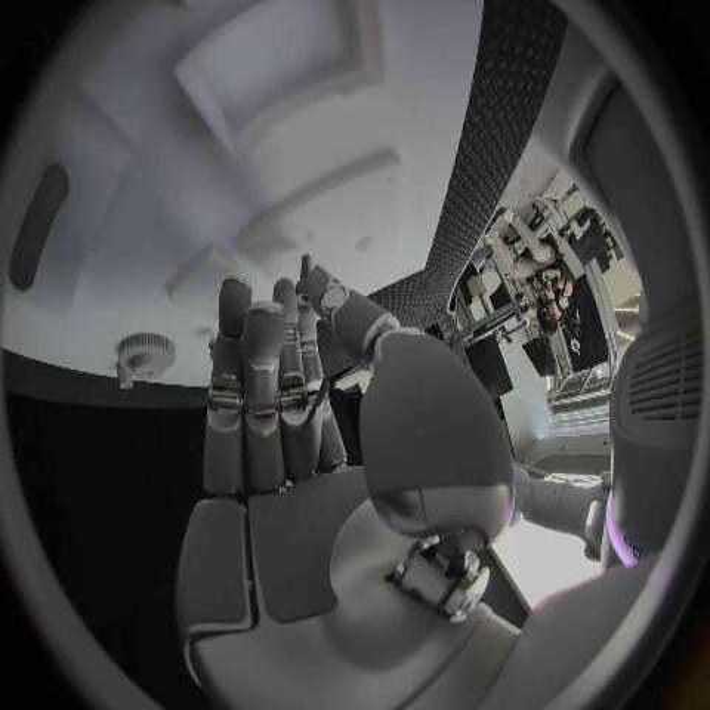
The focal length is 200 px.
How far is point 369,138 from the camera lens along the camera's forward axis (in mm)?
84

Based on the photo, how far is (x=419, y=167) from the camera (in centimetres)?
11.0

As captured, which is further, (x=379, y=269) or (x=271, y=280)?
(x=379, y=269)

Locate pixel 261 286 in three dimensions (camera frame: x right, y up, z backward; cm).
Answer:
(-7.5, 4.5, -15.3)

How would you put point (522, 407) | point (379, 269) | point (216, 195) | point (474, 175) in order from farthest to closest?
point (522, 407)
point (379, 269)
point (474, 175)
point (216, 195)

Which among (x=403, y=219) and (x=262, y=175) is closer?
(x=262, y=175)

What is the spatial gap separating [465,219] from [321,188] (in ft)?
0.589

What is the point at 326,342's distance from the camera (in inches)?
13.70

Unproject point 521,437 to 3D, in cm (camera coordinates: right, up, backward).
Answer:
(268.3, -104.8, -228.4)

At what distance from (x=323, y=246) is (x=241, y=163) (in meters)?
0.080

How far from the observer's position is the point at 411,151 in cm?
9.8

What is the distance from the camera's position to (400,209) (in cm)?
13.9

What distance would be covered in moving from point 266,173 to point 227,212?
2.9 cm

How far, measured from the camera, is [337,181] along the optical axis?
0.328ft

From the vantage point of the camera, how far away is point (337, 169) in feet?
0.312

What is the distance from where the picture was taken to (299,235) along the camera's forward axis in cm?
12.4

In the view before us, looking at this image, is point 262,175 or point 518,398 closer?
point 262,175

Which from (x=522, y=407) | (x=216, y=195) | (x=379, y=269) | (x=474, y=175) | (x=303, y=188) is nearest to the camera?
(x=216, y=195)

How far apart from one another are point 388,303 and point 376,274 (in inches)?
4.05

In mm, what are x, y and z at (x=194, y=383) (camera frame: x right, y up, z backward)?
(-242, -38, -250)

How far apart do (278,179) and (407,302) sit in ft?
0.962

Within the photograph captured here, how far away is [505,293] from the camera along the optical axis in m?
1.077
